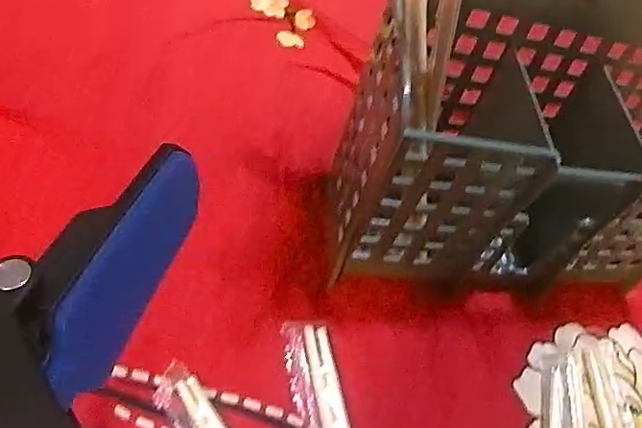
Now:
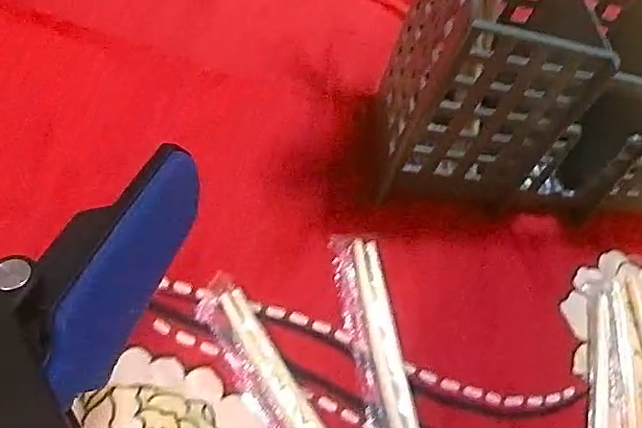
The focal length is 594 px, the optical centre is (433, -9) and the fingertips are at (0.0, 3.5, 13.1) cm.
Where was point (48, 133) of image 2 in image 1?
[6, 224]
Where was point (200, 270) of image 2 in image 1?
[156, 356]
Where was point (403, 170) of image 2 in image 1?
[352, 256]
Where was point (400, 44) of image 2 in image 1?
[347, 129]
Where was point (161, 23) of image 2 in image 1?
[114, 107]
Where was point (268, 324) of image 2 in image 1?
[222, 409]
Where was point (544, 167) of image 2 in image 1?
[495, 249]
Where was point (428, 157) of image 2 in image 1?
[375, 245]
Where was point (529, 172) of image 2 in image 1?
[479, 255]
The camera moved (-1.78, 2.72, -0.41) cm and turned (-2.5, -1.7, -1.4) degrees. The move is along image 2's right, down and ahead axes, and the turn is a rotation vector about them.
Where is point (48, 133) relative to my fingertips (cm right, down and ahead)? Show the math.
Match in image 1: (6, 224)
Lens distortion: too large to triangulate
Depth ~ 20.1 cm
Right of the camera ~ -15.8 cm
Down from the camera ~ 5.8 cm
From the fingertips = (right, down, depth) - fingertips = (-15.8, 5.8, 20.1) - (0.0, 3.5, 13.1) = (-15.8, 2.3, 7.0) cm
Would the fingertips close on that exact spot? no
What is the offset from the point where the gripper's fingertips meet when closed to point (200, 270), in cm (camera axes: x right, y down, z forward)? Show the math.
Match in image 1: (156, 356)
Lens distortion: too large to triangulate
Depth ~ 19.1 cm
Right of the camera ~ -8.7 cm
Down from the camera ~ 10.4 cm
From the fingertips = (right, down, depth) - fingertips = (-8.7, 10.4, 19.1) - (0.0, 3.5, 13.1) = (-8.7, 6.9, 6.0) cm
Would the fingertips close on that exact spot? no
